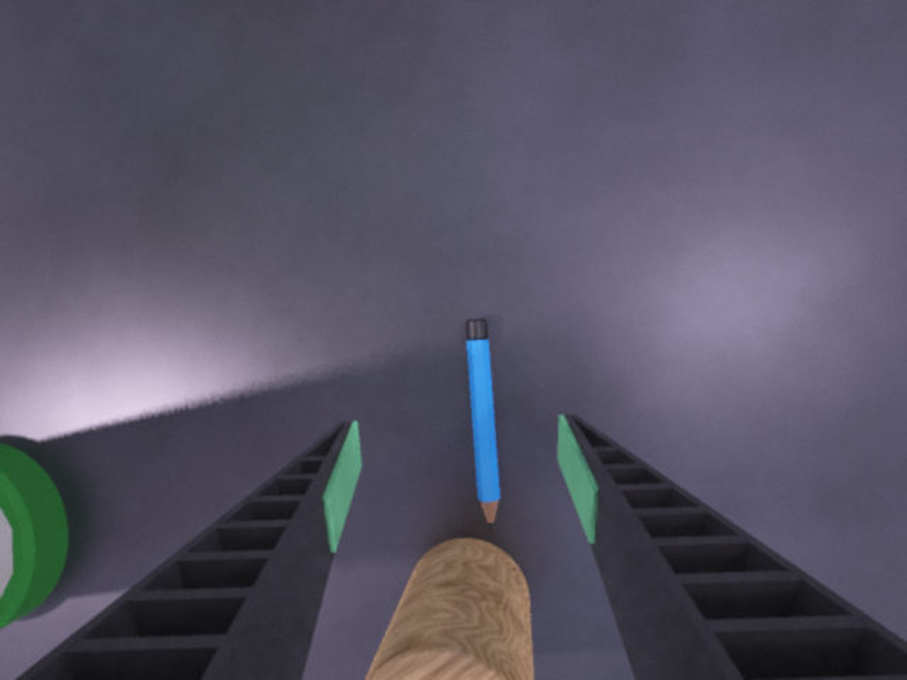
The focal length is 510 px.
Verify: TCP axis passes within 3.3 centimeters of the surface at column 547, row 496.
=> No.
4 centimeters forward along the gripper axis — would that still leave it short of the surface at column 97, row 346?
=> Yes.
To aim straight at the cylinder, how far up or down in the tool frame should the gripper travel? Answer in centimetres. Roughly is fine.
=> 5 centimeters down.
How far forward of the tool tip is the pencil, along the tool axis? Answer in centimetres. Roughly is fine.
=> 5 centimeters.
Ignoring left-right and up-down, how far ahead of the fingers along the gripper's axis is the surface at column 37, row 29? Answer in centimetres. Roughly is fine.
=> 14 centimeters.
